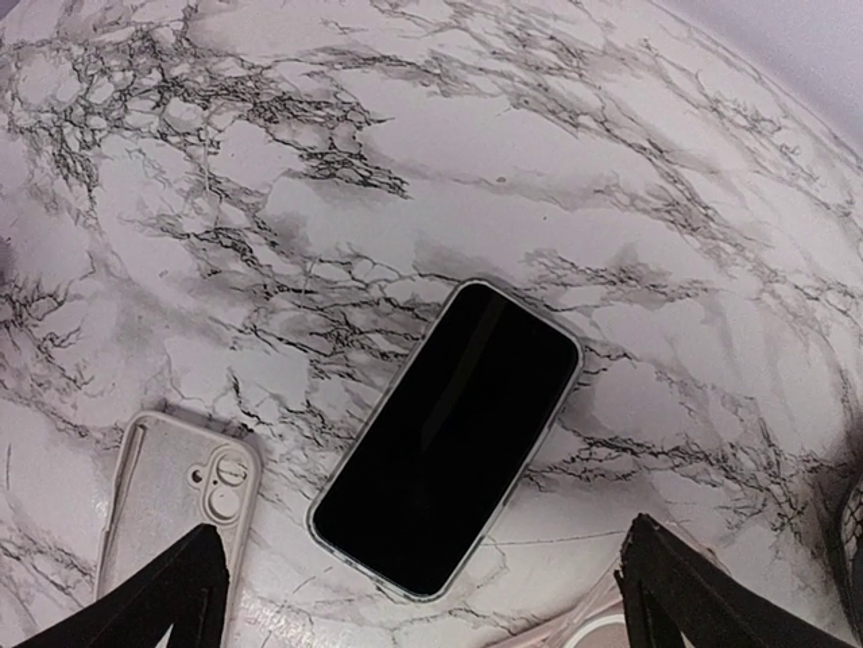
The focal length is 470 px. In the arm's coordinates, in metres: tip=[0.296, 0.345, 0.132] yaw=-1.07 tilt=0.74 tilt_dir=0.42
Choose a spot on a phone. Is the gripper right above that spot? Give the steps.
Phone: pixel (441, 452)
Where the gripper would land: (407, 504)
Gap right in the picture ≈ 0.017 m
Gap up in the picture ≈ 0.024 m
Picture right, in the arm's axes = (cos(yaw), sin(yaw)) = (cos(-1.07), sin(-1.07)) = (0.480, -0.877)
Picture up, in the arm's axes = (-sin(yaw), cos(yaw)) = (0.877, 0.480)
Move = gap right * picture right + gap up * picture up = 0.017 * (0.480, -0.877) + 0.024 * (0.877, 0.480) = (0.029, -0.003) m
Target = tip + move = (0.296, 0.345) + (0.029, -0.003) = (0.325, 0.342) m
Length of the move = sqrt(0.029^2 + (-0.003)^2) = 0.029 m
Lined up (within 0.02 m)? 0.029 >= 0.02, so no
